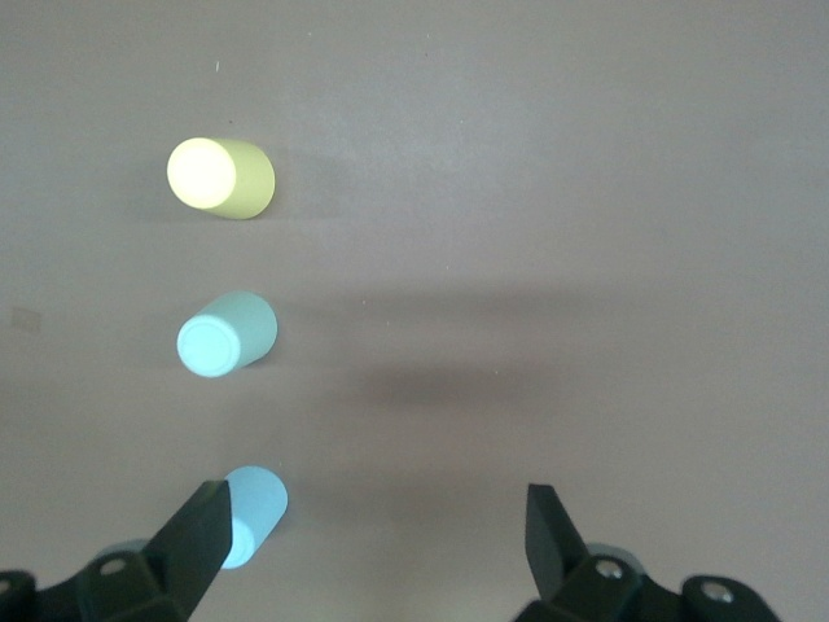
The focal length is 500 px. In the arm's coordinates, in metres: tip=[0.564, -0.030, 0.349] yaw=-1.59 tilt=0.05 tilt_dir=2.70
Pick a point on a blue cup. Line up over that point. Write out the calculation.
Blue cup: pixel (253, 512)
Where the gripper would land: (411, 315)
Offset right in the image ≈ -0.155 m
Offset up in the image ≈ -0.185 m
Image right, in the arm's axes = (cos(yaw), sin(yaw)) = (cos(-1.59), sin(-1.59)) = (-0.019, -1.000)
Image up, in the arm's axes = (-sin(yaw), cos(yaw)) = (1.000, -0.019)
Move = offset right · image right + offset up · image up = -0.155 · (-0.019, -1.000) + (-0.185) · (1.000, -0.019) = (-0.182, 0.159) m
Goal = tip + move = (0.564, -0.030) + (-0.182, 0.159) = (0.382, 0.129) m
Distance to move = √((-0.182)² + 0.159²) = 0.242 m
Already lined up (within 0.02 m)? 0.242 ≥ 0.02, so no
